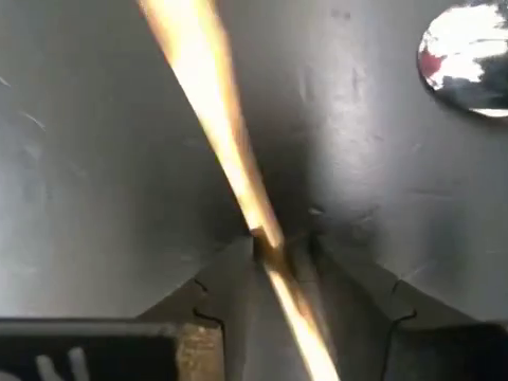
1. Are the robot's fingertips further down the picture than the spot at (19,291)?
No.
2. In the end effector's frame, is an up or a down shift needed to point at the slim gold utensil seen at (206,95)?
Move up.
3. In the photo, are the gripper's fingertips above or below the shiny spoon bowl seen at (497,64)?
The gripper's fingertips appear below the shiny spoon bowl seen at (497,64) in the photo.
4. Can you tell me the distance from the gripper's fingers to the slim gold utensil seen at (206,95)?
Estimated at 5cm.
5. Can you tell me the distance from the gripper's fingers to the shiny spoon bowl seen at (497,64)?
Estimated at 8cm.
